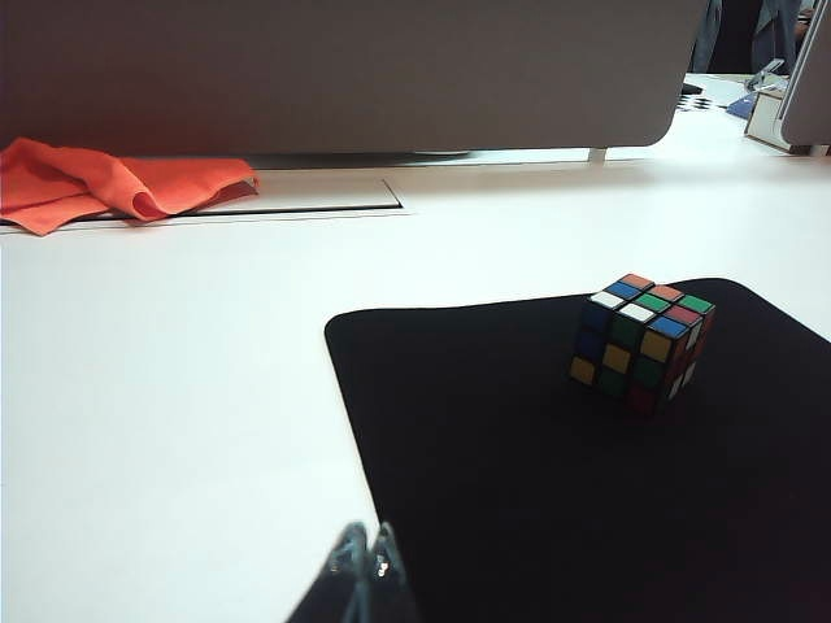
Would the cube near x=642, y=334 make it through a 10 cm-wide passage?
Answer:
yep
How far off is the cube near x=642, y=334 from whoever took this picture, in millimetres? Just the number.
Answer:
334
